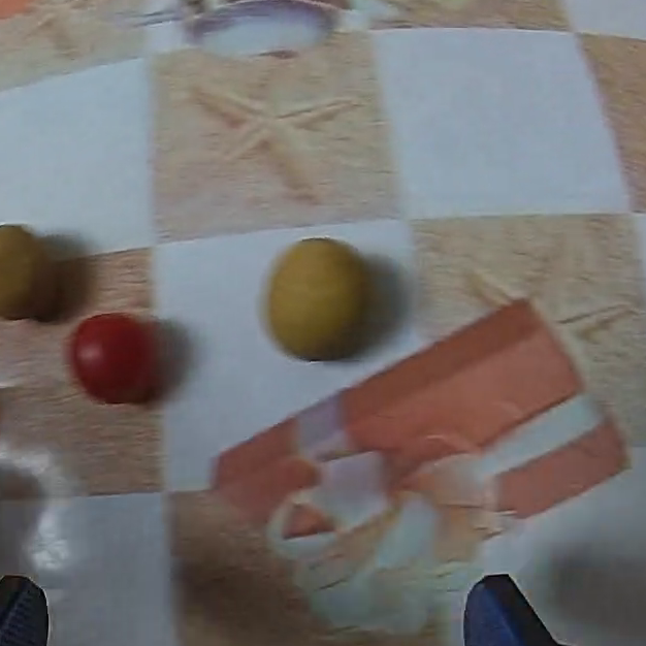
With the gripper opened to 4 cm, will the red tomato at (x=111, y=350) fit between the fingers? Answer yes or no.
Yes.
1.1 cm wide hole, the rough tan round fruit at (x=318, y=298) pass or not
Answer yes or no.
No.
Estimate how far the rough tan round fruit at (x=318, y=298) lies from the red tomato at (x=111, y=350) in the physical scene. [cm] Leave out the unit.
4.8
